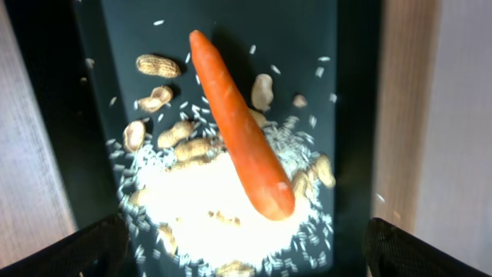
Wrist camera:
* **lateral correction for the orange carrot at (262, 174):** Right.
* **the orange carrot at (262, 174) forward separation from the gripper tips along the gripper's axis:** 2.4 in.
